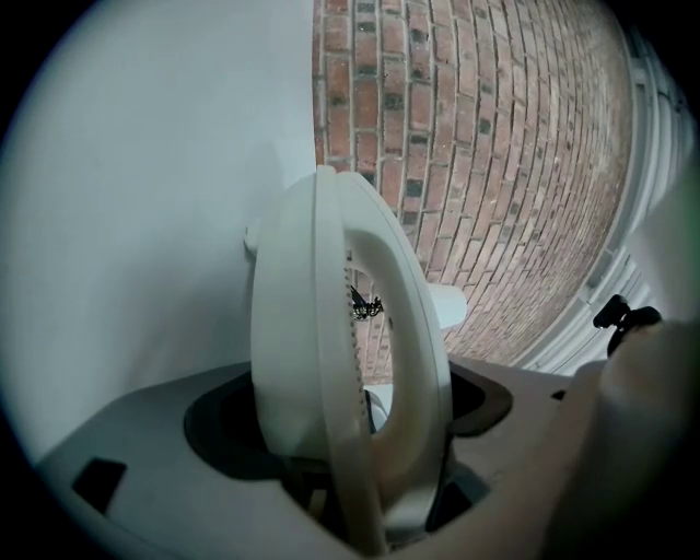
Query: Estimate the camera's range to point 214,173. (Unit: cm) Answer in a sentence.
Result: Looking through the camera, point 214,173 is about 6.9 centimetres away.
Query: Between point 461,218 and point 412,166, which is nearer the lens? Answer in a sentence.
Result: When point 412,166 and point 461,218 are compared by distance to the camera, the closer is point 412,166.
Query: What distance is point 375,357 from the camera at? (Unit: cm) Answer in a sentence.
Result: Measured from the camera, point 375,357 is 84.6 centimetres away.
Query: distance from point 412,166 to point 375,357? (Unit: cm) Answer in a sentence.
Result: In the real scene, point 412,166 and point 375,357 are separated by 86.5 centimetres, point to point.
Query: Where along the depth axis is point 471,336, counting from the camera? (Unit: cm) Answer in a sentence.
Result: The z-distance from the camera to point 471,336 is 76.6 centimetres.
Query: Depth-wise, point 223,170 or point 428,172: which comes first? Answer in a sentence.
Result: Between point 223,170 and point 428,172, the lens is nearest to point 223,170.
